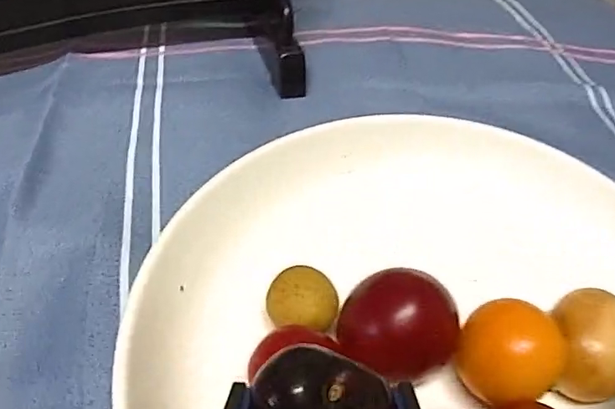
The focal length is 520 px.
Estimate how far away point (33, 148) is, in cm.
24.3
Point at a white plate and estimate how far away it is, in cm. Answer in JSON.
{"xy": [479, 207], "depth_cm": 23.2}
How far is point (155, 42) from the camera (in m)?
0.33
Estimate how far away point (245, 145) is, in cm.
27.0
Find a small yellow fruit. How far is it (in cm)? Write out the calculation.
Location: (302, 298)
Edges: (267, 293), (339, 301)
Size in the image = sqrt((339 - 267)**2 + (301 - 293)**2) = 72 px
Physical size ~ 2.4 cm
Depth = focal length * physical size / size in the image = 520 * 2.4 / 72 = 17.3 cm
